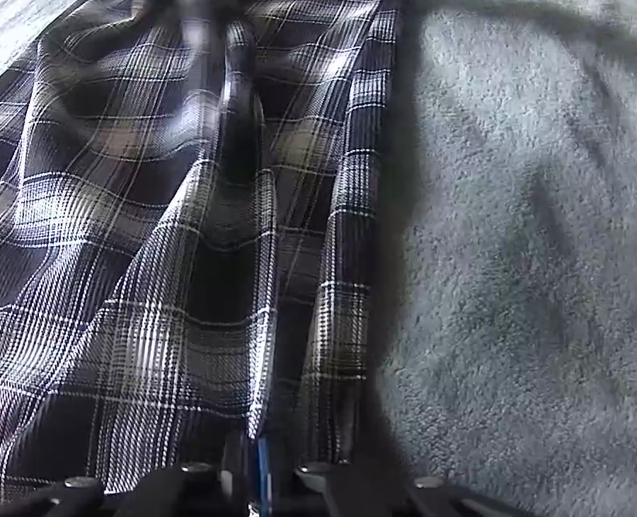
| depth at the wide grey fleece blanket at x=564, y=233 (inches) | 9.0 |
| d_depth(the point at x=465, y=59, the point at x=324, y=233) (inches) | 3.1 |
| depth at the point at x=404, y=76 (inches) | 11.5 |
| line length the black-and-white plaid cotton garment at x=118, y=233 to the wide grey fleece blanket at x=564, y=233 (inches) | 7.8 |
